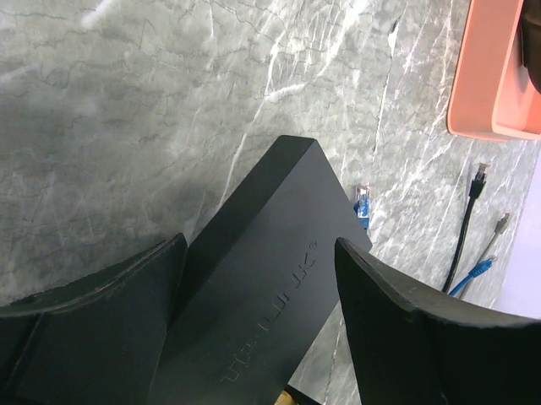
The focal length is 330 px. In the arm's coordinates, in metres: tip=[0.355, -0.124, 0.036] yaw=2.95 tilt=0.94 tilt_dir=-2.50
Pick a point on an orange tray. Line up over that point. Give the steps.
Orange tray: at (494, 105)
Going straight down, the gripper lands at: (254, 243)
Offset right in the picture ≈ 0.256 m
Offset up in the picture ≈ 0.071 m
Picture right, in the arm's axes = (cos(yaw), sin(yaw)) = (cos(2.95), sin(2.95)) = (-0.982, 0.190)
Picture up, in the arm's axes = (-sin(yaw), cos(yaw)) = (-0.190, -0.982)
Move = offset right × picture right + offset up × picture up = 0.256 × (-0.982, 0.190) + 0.071 × (-0.190, -0.982) = (-0.265, -0.021) m
Target = tip + move = (0.355, -0.124) + (-0.265, -0.021) = (0.090, -0.145) m
Distance to move = √((-0.265)² + (-0.021)²) = 0.266 m
Lined up before moving (within 0.02 m)? 0.266 ≥ 0.02, so no
